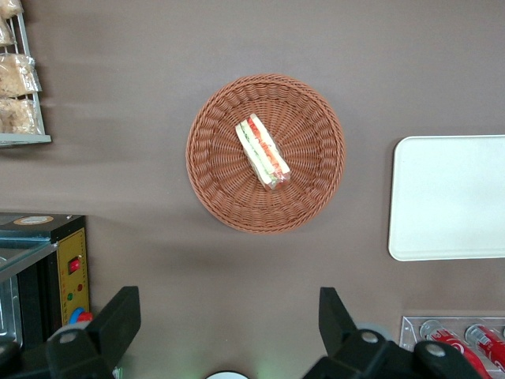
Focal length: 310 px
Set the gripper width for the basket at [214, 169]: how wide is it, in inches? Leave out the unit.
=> 11.6
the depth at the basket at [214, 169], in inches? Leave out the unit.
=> 24.0
